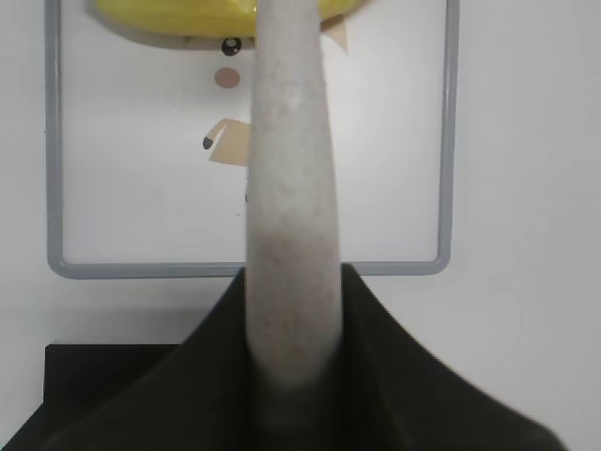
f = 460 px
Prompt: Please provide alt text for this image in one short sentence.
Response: A long, pale object extends from a dark gripper over a white surface with a grey border, with a yellow object at the top.

Prompt: Camera-to-pixel (405,90) range in cm?
Response: 26.0cm

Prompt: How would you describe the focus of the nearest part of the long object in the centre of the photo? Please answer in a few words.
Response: Blurred and out of focus

Prompt: What distance is the banana seen at (188,14) from the camera at in cm?
Response: 21.8cm

Prompt: Would pixel (485,145) be more than 50cm from the camera in this shot?
Response: nope

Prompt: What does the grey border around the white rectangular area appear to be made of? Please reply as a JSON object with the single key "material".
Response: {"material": "plastic"}

Prompt: quick q: the pale speckled handle seen at (289,216) under 4.5cm from the cam?
Response: nope

